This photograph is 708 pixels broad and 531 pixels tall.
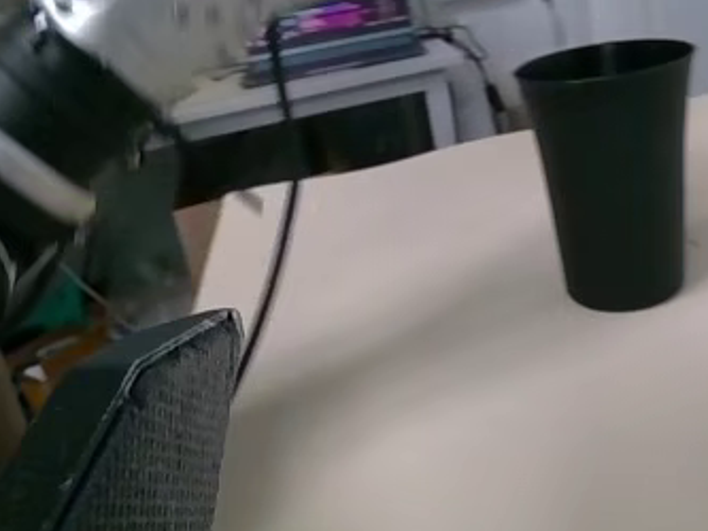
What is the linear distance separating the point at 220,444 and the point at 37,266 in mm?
248

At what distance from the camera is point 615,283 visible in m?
0.406

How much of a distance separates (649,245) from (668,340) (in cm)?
5.1

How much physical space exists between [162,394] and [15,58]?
255 mm

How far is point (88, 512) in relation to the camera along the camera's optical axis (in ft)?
0.214

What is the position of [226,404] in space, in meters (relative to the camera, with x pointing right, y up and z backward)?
(-0.014, -0.016, -0.098)

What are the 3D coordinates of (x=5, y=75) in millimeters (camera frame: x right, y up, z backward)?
(-118, 65, -302)

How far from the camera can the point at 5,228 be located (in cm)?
30.7

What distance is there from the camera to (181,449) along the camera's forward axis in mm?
83

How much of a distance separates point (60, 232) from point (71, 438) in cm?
26.3

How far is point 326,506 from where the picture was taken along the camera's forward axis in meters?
0.325

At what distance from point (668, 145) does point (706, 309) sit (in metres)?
0.082

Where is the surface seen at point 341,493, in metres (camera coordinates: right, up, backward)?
(-0.004, -0.090, -0.331)

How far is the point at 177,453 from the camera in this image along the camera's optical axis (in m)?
0.082

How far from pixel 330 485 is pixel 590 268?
0.561 feet

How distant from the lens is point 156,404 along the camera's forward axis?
79mm

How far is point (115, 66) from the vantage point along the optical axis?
0.304 m

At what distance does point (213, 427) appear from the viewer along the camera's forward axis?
3.66 inches
